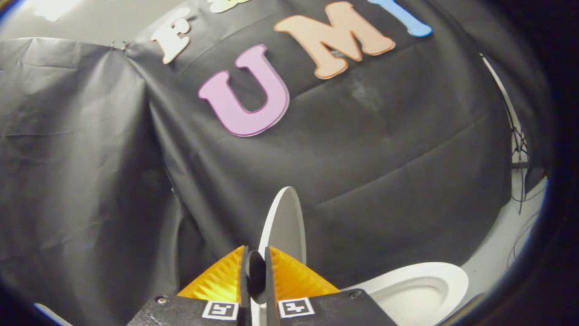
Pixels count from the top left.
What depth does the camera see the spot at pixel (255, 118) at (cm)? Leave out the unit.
66.5
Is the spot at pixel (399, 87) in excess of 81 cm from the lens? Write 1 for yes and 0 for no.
0
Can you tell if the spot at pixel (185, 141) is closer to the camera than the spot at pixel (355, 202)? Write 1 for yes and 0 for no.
0
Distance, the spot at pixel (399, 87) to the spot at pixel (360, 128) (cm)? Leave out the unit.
22.3
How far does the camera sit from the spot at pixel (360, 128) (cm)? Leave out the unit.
59.0
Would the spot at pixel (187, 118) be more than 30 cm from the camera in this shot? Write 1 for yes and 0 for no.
1
